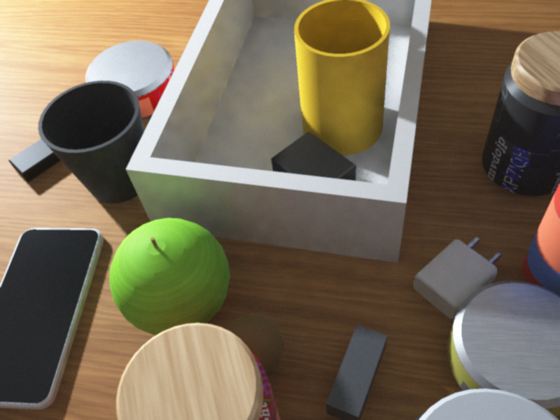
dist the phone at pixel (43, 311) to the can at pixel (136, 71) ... 0.241 metres.
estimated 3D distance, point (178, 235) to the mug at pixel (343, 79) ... 0.171 metres.
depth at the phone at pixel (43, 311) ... 0.430 metres.
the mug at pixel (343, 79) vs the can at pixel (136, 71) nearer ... The mug.
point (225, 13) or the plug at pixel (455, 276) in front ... The plug at pixel (455, 276).
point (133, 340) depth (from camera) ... 0.418 metres.
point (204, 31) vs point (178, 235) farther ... Point (204, 31).
